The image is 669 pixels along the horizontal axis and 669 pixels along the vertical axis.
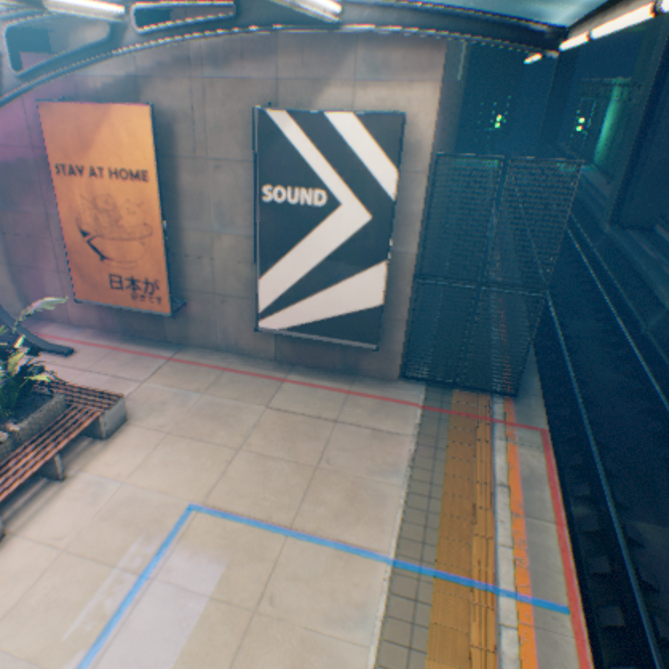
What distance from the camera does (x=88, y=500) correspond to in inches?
306

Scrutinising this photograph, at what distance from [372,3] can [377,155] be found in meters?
2.20

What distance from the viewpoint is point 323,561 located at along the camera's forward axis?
716 cm

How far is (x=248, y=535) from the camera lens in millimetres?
7452

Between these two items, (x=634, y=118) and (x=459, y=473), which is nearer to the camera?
(x=459, y=473)

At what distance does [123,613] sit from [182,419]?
14.2ft

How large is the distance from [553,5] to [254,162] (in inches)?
2359

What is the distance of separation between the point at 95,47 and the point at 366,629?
10096 millimetres

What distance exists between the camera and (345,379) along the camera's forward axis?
11.9m

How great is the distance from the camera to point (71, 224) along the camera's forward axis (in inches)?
441

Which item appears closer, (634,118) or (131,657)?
(131,657)

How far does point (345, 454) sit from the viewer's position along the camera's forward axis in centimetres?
939

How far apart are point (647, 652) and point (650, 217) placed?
2312 cm

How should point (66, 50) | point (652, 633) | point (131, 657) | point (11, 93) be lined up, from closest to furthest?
1. point (131, 657)
2. point (652, 633)
3. point (11, 93)
4. point (66, 50)

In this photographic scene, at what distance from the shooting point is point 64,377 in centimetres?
1107

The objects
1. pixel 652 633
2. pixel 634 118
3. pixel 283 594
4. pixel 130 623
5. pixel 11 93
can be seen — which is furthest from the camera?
pixel 634 118

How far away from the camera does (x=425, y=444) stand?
988cm

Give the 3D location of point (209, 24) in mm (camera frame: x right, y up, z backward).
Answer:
(-2025, 4890, -8312)

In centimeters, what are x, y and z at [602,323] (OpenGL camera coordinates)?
(922, 30, -1898)

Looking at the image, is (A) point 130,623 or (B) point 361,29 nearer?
(A) point 130,623

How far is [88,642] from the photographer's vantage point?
18.8 feet

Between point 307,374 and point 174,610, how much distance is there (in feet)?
21.1

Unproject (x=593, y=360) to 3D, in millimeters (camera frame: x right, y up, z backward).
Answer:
(7714, -850, -16356)
